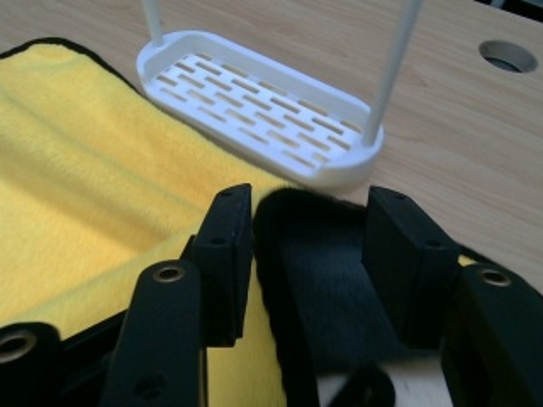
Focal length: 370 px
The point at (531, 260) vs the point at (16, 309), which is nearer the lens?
the point at (16, 309)
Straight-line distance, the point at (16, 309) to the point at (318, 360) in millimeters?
135 mm
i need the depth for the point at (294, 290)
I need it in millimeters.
167 mm
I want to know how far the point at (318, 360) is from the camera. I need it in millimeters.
151 mm
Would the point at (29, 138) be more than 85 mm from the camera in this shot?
yes
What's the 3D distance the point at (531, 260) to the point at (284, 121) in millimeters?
159 mm
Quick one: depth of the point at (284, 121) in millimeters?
229 mm
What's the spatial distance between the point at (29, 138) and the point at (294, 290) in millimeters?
161 mm
